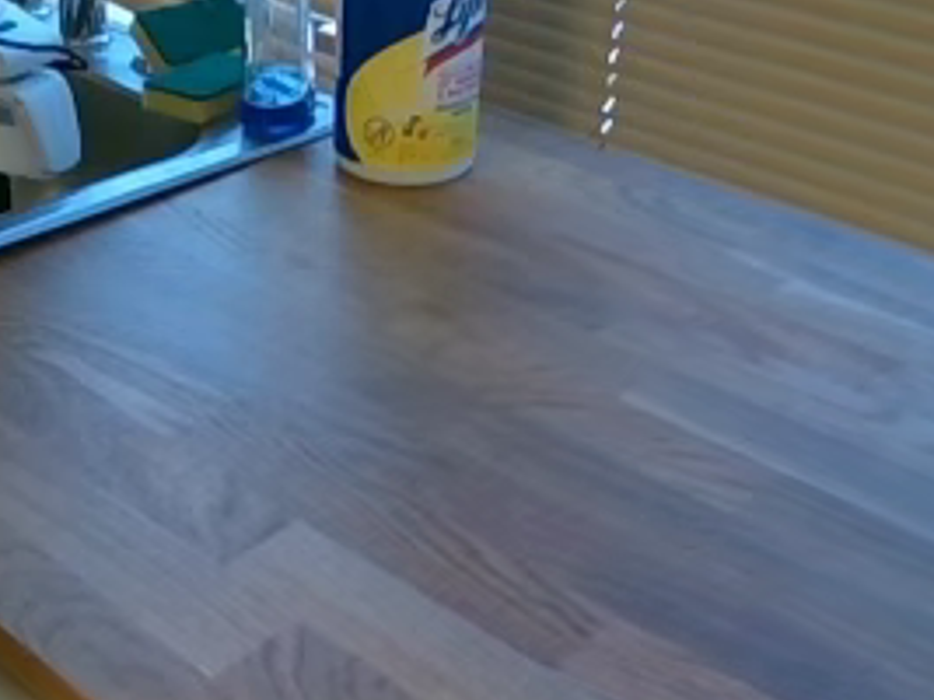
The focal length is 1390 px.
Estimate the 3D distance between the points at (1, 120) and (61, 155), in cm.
5.2
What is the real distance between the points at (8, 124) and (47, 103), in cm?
3.8
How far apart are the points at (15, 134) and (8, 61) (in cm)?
6.2
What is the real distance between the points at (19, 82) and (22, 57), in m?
0.02
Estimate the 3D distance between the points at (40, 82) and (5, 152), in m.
0.06
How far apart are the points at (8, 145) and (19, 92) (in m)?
0.05
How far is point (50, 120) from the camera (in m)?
0.99
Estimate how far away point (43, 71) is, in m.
0.99
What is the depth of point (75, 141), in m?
1.01
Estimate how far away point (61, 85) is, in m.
0.99
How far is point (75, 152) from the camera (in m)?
1.01
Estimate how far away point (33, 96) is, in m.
0.97
